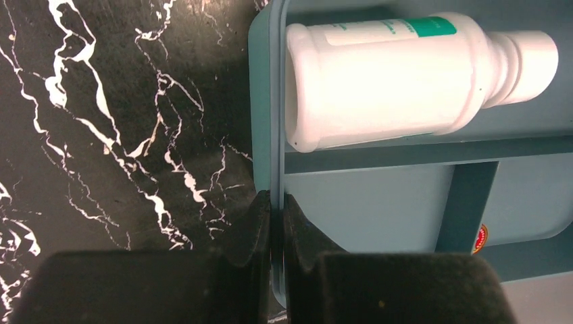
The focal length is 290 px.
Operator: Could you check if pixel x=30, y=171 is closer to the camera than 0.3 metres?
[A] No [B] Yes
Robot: B
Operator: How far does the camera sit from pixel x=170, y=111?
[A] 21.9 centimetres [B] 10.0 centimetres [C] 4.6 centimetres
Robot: A
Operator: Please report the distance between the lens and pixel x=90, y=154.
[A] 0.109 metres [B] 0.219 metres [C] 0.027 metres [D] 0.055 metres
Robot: B
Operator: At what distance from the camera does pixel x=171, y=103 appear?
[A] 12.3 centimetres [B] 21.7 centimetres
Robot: B
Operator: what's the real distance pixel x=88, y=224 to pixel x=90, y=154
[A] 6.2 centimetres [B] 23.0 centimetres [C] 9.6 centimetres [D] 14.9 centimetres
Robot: A
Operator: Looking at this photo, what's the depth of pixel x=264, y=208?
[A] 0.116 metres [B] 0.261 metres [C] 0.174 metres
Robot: A
